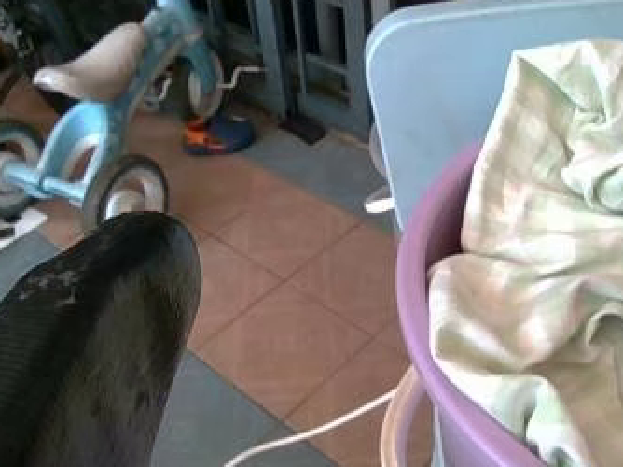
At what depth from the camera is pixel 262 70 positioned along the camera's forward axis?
4.850 ft

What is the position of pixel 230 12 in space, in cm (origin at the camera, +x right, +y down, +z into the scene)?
(-16.0, -44.2, 152.4)

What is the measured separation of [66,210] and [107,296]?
137.3 centimetres

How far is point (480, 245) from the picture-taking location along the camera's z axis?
1.338 ft

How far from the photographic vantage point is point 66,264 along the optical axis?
0.267ft

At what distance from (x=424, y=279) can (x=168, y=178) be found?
1100 millimetres

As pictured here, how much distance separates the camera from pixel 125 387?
8.0 centimetres

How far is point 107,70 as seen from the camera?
126.8cm

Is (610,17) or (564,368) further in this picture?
(610,17)

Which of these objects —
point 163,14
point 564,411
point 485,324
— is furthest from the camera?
point 163,14

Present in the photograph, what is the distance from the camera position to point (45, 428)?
63 mm

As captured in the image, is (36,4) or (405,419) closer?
(405,419)

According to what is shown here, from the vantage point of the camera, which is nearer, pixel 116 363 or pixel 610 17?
pixel 116 363

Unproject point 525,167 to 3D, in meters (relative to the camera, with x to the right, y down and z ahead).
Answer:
(0.127, -0.039, 0.439)

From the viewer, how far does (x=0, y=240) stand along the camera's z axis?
1.344m

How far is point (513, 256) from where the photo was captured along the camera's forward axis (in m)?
0.390

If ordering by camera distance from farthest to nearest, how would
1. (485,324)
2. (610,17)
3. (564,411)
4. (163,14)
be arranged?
1. (163,14)
2. (610,17)
3. (485,324)
4. (564,411)

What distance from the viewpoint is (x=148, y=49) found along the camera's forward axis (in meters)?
1.346

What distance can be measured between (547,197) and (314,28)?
1.051 metres

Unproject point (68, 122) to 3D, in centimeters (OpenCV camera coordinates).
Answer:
(-40.8, -18.8, 132.0)

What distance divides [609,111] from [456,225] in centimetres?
11.7

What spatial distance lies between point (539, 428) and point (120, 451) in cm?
24.4

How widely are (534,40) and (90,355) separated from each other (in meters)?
0.471
